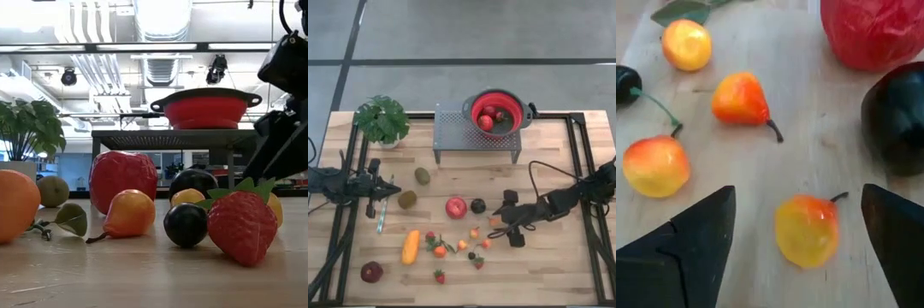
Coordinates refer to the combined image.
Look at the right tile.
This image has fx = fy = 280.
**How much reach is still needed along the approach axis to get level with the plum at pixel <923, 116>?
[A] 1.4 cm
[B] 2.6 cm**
[B]

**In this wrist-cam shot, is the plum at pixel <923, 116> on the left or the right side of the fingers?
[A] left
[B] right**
[B]

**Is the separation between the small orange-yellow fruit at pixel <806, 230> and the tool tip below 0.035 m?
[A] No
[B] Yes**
[B]

